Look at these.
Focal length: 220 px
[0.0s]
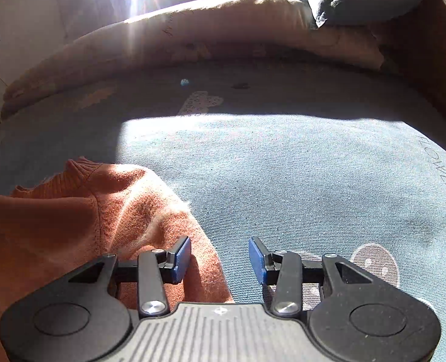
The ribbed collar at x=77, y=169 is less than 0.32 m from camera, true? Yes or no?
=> Yes
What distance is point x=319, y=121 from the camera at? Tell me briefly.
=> Point x=319, y=121 is at a depth of 0.290 m.
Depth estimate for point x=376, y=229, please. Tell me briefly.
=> The distance between the lens and point x=376, y=229 is 0.162 m.
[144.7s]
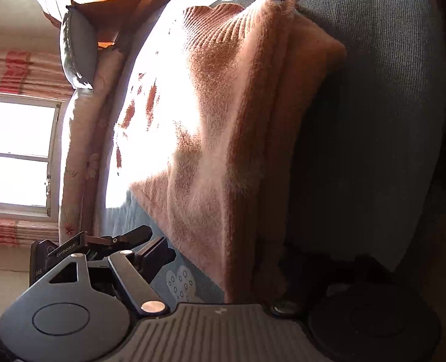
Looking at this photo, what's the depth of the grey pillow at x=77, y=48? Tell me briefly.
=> The grey pillow at x=77, y=48 sits 0.653 m from the camera.
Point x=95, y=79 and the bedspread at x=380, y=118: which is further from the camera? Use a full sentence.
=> Of point x=95, y=79 and the bedspread at x=380, y=118, the more distant from the viewpoint is point x=95, y=79.
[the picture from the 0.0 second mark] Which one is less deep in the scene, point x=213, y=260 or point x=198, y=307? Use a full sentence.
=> In the depth comparison of point x=213, y=260 and point x=198, y=307, the closer one is point x=198, y=307.
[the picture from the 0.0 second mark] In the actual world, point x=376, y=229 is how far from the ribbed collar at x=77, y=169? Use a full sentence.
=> The distance from point x=376, y=229 to the ribbed collar at x=77, y=169 is 0.330 m.
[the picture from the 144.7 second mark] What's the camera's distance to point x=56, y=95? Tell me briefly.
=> The z-distance from the camera to point x=56, y=95 is 1.693 m.
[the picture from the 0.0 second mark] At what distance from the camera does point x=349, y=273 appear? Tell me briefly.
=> The distance from the camera to point x=349, y=273 is 0.073 m.
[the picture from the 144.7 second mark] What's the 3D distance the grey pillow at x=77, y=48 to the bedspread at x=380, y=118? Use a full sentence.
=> As the crow flies, the grey pillow at x=77, y=48 to the bedspread at x=380, y=118 is 1.005 m.
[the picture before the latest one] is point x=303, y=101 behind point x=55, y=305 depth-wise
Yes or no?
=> Yes
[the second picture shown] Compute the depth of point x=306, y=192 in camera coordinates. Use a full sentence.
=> The distance between the camera and point x=306, y=192 comes out to 0.118 m.
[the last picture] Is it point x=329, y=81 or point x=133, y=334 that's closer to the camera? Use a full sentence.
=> Comparing how far point x=329, y=81 and point x=133, y=334 are from the camera, the nearer is point x=133, y=334.
